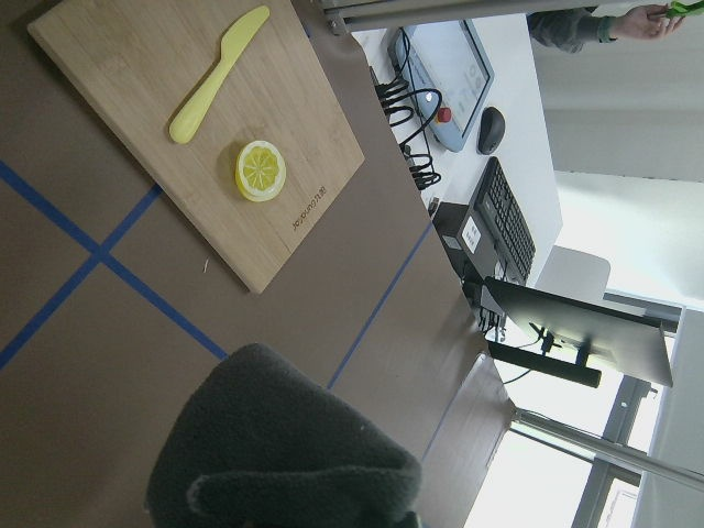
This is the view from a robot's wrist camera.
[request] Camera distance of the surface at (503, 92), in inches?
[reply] That's 47.8 in.
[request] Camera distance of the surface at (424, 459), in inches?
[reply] That's 40.9 in.
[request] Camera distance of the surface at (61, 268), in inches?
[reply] That's 16.9 in.
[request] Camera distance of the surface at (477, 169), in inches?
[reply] That's 46.9 in.
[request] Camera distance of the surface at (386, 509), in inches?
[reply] That's 6.1 in.
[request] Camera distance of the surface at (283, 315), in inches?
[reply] That's 25.4 in.
